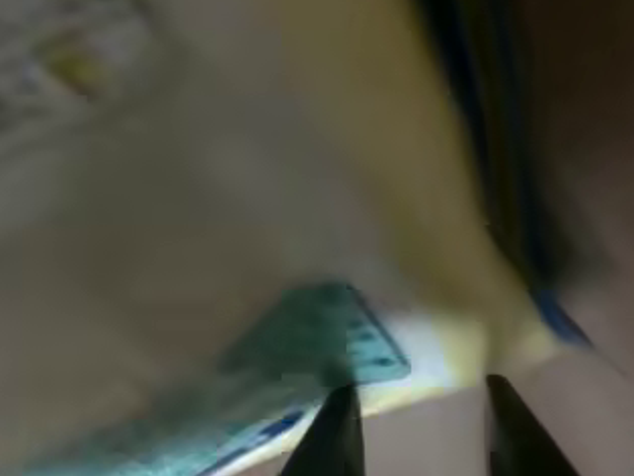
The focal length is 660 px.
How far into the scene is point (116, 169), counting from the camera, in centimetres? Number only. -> 9.5
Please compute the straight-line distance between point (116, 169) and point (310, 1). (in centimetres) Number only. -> 3.6
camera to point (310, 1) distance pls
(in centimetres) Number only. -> 8.3
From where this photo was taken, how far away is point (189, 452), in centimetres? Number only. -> 12.0
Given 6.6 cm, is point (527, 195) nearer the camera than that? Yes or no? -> No.
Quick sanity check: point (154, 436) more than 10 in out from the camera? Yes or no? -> No.
